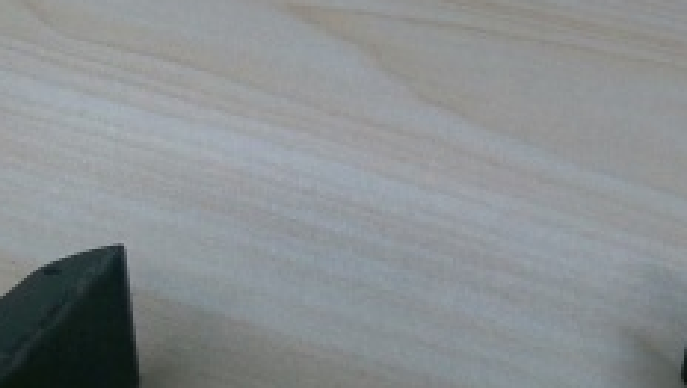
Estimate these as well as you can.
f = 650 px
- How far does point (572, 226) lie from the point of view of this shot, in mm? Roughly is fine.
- 114mm.
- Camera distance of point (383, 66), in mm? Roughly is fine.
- 134mm.
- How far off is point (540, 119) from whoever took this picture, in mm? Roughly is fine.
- 127mm.
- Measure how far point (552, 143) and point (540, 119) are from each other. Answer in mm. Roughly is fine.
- 6mm.
